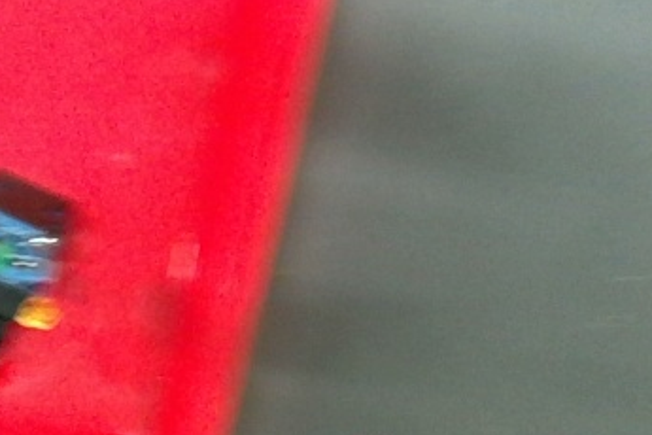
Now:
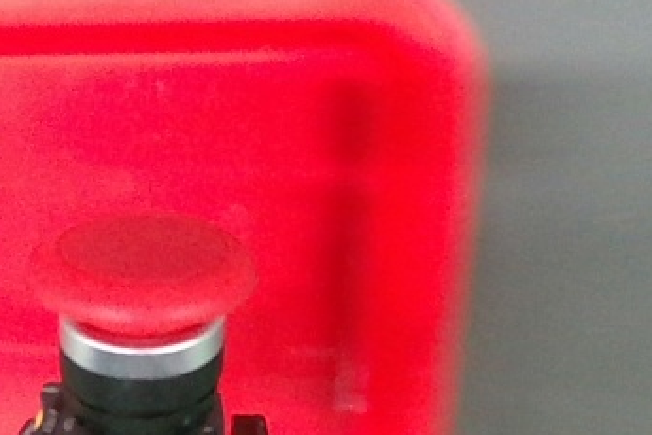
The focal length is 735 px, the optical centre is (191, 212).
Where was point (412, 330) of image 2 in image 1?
[276, 49]
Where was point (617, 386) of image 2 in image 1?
[496, 184]
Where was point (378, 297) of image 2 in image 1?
[251, 19]
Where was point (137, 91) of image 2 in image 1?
out of view
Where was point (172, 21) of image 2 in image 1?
out of view
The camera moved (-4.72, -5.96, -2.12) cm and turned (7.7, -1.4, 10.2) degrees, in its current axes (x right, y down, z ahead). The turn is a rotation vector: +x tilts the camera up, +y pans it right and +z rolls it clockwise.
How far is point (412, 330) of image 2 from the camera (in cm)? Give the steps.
Match in image 1: (276, 49)
Lens distortion: small
With the camera's turn undone = (276, 49) rotated by (-7.7, 1.4, -10.2) degrees = (271, 136)
Shift in y = 136 − 330 = -194 px
Pixels from centre = 136 − 212 = -76 px
Depth = (focal length × move down − pixels from centre × move ahead) / shift = (735 × (-5.96) − (-76) × (-2.12)) / (-194) = (-4380.6 − 161.12) / (-194) = -4541.72 / (-194) = 23.4 cm
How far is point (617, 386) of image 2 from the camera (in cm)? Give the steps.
Match in image 1: (496, 184)
Lens distortion: small
With the camera's turn undone = (496, 184) rotated by (-7.7, 1.4, -10.2) degrees = (516, 227)
Shift in y = 227 − 386 = -159 px
Pixels from centre = 227 − 212 = 15 px
Depth = (focal length × move down − pixels from centre × move ahead) / shift = (735 × (-5.96) − 15 × (-2.12)) / (-159) = (-4380.6 − (-31.8)) / (-159) = -4348.8 / (-159) = 27.4 cm
